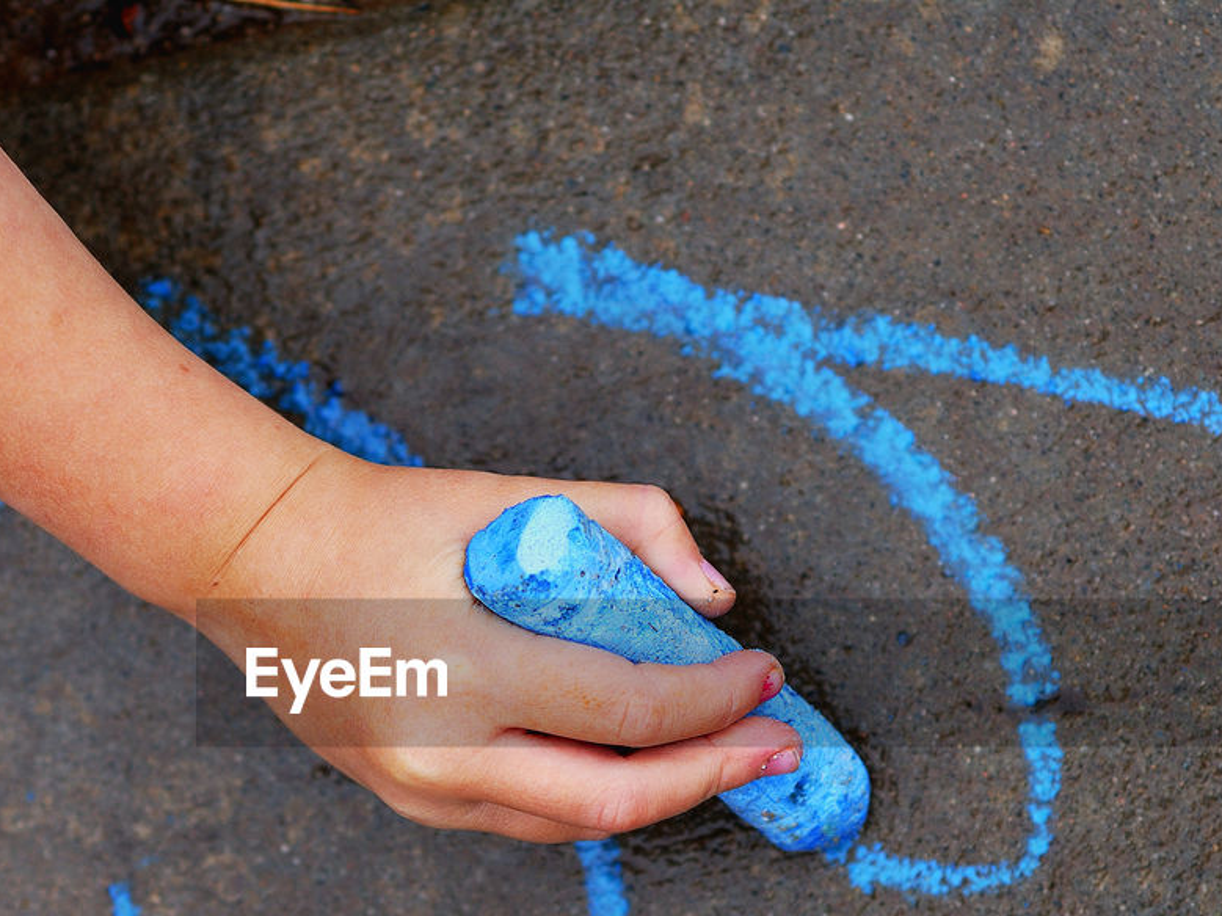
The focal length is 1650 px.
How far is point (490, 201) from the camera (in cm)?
37.3
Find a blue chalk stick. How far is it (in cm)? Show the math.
Pixel: (656, 628)
Edge pixels: (499, 516), (861, 821)
Apparent size = √((861 − 499)² + (821 − 516)²) = 473 px
True size ≈ 9.0 cm
Depth = focal length × true size ÷ apparent size = 1650 × 9.0 ÷ 473 = 31.4 cm
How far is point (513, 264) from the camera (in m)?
0.372
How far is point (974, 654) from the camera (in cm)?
36.4
